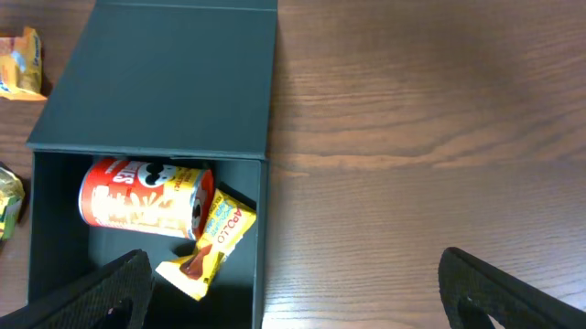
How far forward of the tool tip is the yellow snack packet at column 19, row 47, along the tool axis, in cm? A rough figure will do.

25 cm in the pointing direction.

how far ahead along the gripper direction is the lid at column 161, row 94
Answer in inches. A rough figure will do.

Close to 8 in.

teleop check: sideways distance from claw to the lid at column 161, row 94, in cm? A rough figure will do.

My estimate is 12 cm left.

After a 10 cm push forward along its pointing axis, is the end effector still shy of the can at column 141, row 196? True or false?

true

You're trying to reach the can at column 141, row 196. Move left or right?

Left, no doubt.

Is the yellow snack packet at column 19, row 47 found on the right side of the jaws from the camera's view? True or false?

false

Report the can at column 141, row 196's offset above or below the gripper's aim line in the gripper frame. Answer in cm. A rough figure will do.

The TCP, moving up or down in the end effector's frame to center on the can at column 141, row 196, needs to go 6 cm down.

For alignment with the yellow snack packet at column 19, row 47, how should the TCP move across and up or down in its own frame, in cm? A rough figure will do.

It's 28 cm left and 5 cm up in the gripper's frame.

